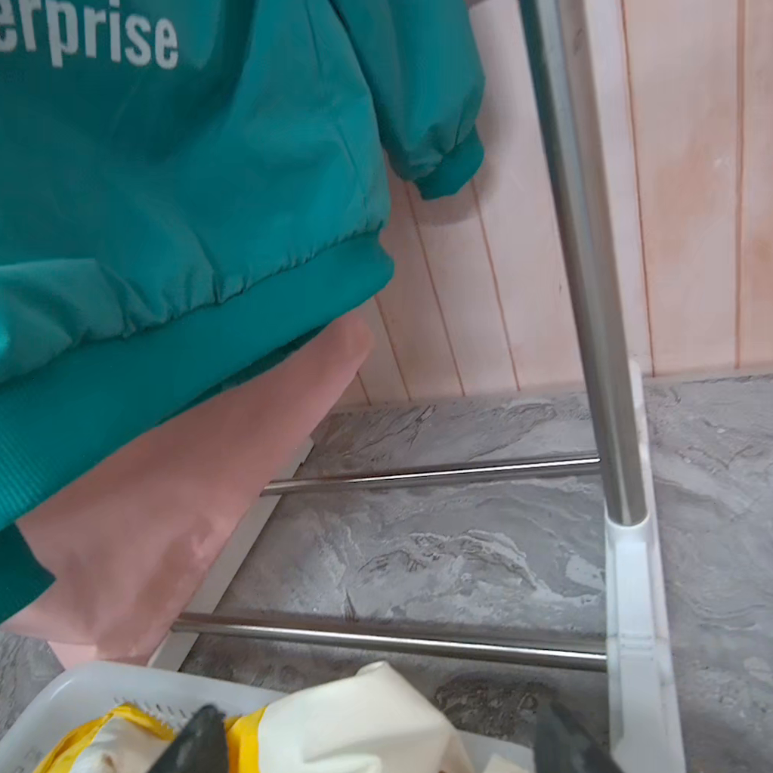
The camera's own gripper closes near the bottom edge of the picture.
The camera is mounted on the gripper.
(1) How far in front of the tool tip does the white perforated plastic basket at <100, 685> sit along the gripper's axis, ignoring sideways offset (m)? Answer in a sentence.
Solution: Along the gripper's pointing direction, the white perforated plastic basket at <100, 685> lies ahead of the fingertips by 0.144 meters.
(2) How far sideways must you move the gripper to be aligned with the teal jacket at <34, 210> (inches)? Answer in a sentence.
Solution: For the fingers to line up with the teal jacket at <34, 210>, the hand should shift 6.1 inches left.
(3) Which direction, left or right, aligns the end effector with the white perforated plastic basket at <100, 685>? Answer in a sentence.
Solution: Horizontally, the white perforated plastic basket at <100, 685> is offset from the gripper to the left.
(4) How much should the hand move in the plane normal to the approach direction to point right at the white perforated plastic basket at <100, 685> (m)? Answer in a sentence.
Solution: In the end effector's frame, pointing the fingers straight at the white perforated plastic basket at <100, 685> calls for a shift of 0.170 meters left and 0.164 meters down.
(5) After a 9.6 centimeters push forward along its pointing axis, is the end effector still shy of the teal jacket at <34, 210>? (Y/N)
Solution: Y.
